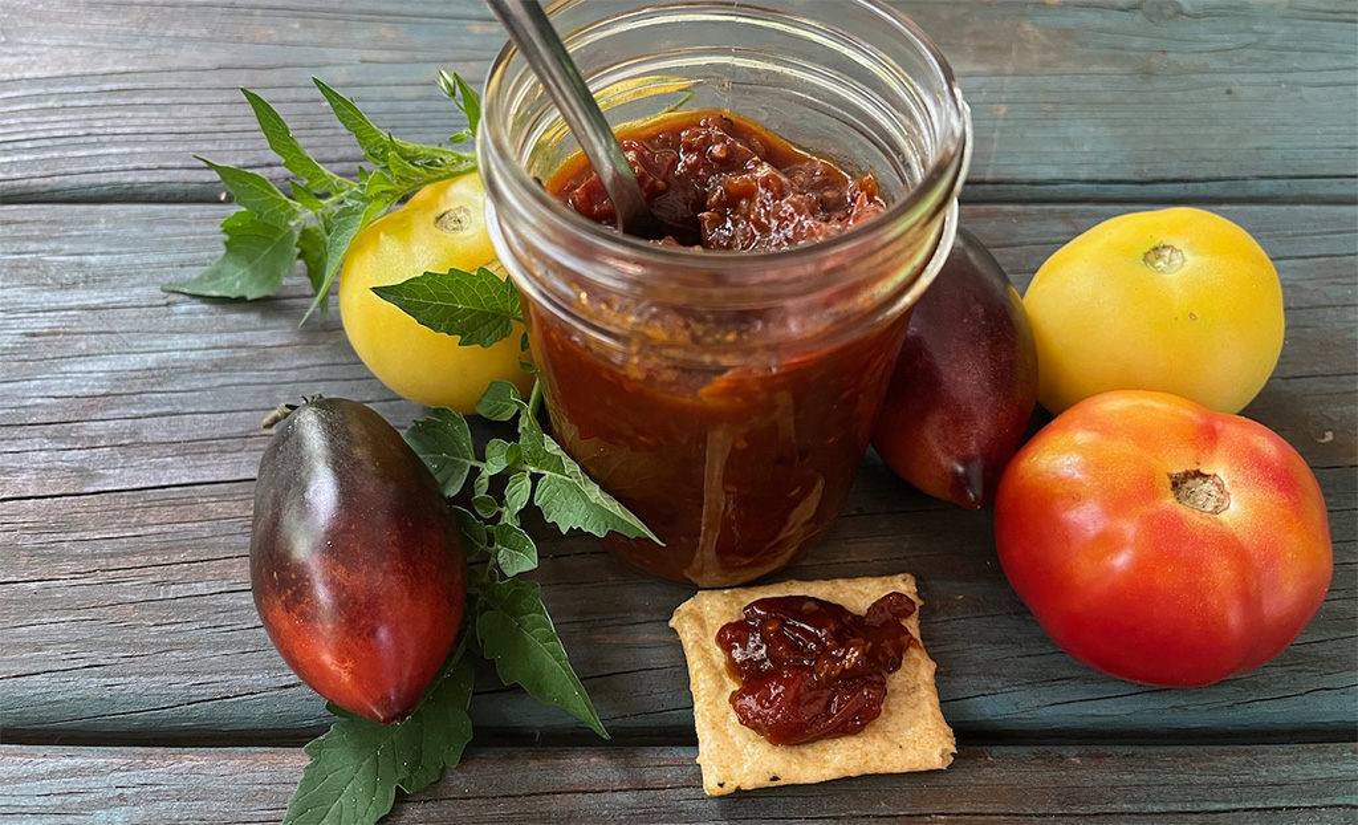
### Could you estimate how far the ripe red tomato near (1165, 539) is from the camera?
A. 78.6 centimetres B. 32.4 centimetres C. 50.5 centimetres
B

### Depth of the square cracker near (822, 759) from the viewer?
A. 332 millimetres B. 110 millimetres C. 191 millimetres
A

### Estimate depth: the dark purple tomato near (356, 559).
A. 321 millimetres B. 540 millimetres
A

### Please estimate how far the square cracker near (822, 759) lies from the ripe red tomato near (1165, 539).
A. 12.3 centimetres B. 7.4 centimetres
B

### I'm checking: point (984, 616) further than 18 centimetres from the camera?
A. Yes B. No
A

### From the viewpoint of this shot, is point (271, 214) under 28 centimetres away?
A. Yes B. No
B

